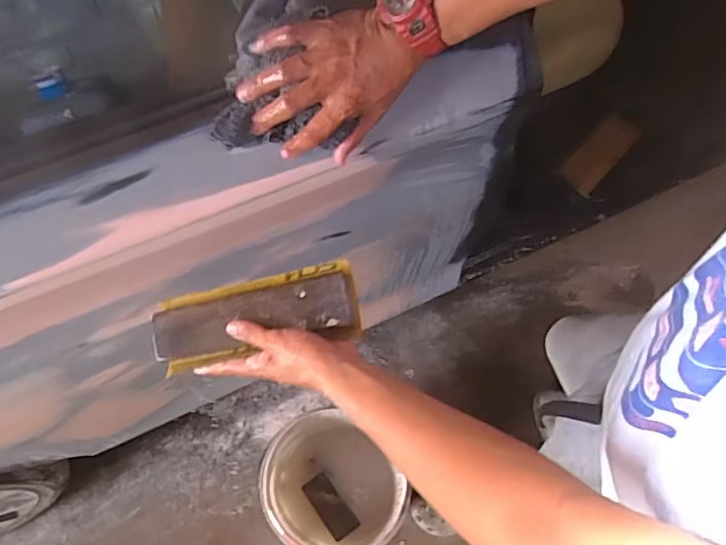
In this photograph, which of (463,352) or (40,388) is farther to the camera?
(463,352)

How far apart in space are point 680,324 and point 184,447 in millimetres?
1258

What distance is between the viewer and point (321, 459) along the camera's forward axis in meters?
1.293

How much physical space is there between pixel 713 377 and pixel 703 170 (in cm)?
130.4

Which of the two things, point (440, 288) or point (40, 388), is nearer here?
point (40, 388)

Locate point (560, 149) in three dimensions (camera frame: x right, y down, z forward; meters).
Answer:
(0.457, -0.284, 1.350)

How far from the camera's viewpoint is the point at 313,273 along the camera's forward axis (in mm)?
604

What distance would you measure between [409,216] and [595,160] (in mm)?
786

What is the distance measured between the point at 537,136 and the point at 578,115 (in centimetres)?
10.5

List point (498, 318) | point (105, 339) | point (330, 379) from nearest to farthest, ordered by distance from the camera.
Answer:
point (330, 379)
point (105, 339)
point (498, 318)

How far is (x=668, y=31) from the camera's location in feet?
4.149

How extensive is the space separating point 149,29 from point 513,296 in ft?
3.670

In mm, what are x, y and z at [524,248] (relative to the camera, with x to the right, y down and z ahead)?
(389, -56, 1385)

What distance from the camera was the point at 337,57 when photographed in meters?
0.518

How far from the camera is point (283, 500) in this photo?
123.7cm

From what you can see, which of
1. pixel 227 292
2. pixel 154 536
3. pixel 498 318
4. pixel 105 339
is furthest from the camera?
pixel 498 318

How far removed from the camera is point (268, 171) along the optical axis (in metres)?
0.588

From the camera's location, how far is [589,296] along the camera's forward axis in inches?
63.38

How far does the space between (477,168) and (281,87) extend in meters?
0.357

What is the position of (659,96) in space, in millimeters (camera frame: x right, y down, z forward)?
(682, -404, 1356)

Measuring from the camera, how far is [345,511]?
4.117ft

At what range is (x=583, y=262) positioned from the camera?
5.310 feet

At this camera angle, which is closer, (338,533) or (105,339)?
(105,339)
